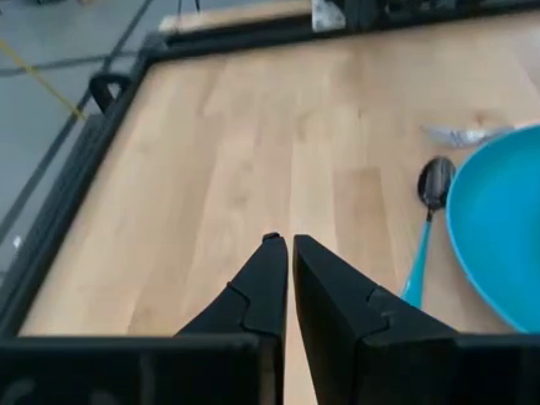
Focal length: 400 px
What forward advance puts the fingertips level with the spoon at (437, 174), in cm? 26.8
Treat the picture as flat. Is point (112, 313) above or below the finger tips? below
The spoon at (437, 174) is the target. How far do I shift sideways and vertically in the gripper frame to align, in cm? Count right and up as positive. [16.5, -6.5]
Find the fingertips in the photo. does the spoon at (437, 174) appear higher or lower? higher
